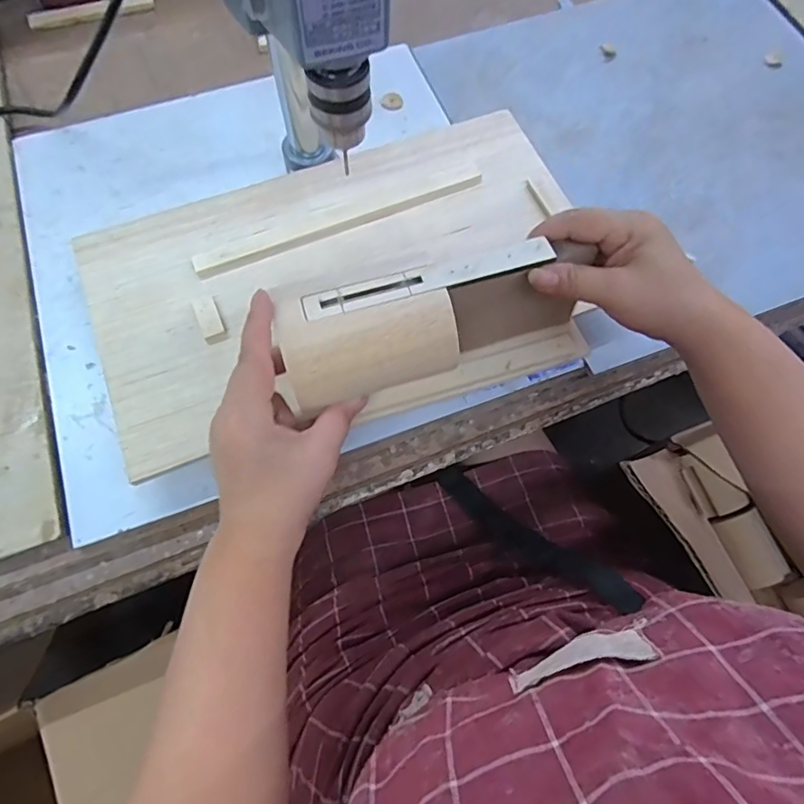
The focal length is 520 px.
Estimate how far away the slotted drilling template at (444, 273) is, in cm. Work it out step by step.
Edges: (303, 311), (552, 248)
True size ≈ 14.9 cm
Apparent size = √((552 - 303)² + (311 - 248)²) = 257 px
Distance = focal length × true size / apparent size = 520 × 14.9 / 257 = 30.1 cm
